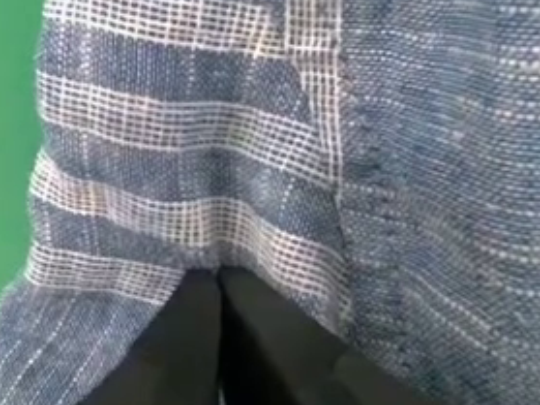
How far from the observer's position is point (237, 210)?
0.093 metres

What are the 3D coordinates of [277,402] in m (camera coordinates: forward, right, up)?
(0.072, 0.001, -0.022)

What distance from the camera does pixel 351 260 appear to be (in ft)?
0.301

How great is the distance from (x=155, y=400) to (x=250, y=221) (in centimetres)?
3.7

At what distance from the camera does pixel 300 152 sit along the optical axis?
89mm

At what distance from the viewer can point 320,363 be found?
0.071 metres

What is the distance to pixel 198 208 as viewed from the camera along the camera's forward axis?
0.304 ft

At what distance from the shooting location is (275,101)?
8.9 centimetres

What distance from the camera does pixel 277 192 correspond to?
0.090m

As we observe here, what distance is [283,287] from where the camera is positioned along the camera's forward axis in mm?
93

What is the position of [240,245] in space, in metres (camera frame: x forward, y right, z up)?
(0.095, -0.005, -0.006)

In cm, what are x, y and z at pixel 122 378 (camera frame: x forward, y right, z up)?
(6.4, -1.5, -1.8)

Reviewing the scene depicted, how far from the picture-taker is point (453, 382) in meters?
0.093
